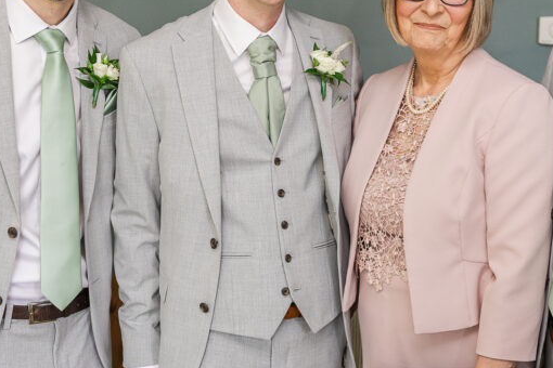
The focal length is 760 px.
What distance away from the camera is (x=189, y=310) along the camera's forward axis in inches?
74.9

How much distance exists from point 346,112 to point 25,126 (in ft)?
2.70

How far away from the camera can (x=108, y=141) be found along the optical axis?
6.58 ft

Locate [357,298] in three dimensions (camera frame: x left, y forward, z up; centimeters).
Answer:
(-22, 204, -31)

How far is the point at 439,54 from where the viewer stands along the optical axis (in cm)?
187

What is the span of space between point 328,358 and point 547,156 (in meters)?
0.78

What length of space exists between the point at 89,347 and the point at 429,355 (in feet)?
2.90

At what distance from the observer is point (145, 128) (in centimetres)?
193

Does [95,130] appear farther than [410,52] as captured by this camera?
No

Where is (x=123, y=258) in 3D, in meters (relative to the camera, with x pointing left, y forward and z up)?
(0.39, 2.01, -0.19)

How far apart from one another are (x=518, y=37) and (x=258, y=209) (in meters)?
1.51

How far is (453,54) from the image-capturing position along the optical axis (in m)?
1.88

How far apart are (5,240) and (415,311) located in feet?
3.26

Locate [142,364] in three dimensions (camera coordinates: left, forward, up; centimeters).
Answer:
(34, 203, -47)

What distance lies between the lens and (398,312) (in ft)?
6.16

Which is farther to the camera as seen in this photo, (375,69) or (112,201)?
(375,69)

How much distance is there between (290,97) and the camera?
6.38 ft

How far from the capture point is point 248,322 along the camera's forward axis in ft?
6.20

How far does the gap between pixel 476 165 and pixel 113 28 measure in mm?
1063

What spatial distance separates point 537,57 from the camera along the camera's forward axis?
286cm

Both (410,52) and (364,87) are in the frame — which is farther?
(410,52)
